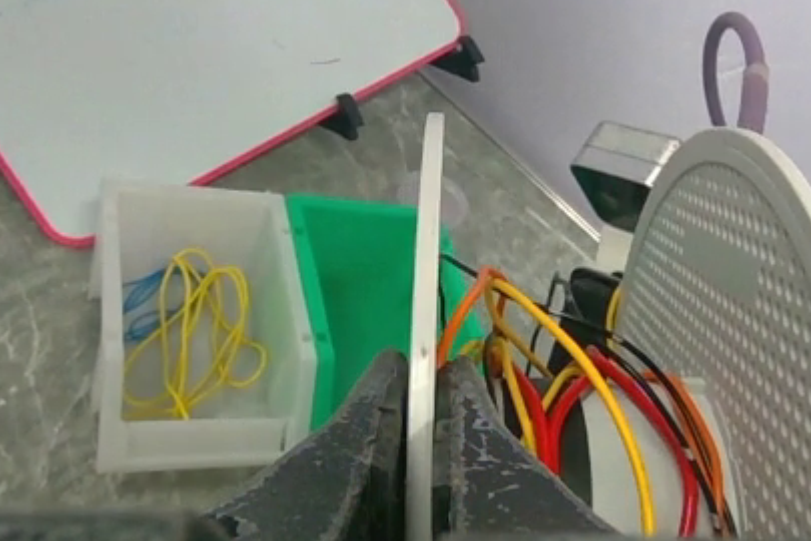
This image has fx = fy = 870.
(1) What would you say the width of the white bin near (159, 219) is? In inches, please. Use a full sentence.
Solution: The white bin near (159, 219) measures 4.7 inches across.
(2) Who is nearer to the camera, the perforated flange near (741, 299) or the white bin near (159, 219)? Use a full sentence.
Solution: In the comparison between the perforated flange near (741, 299) and the white bin near (159, 219), the closer to the camera is the perforated flange.
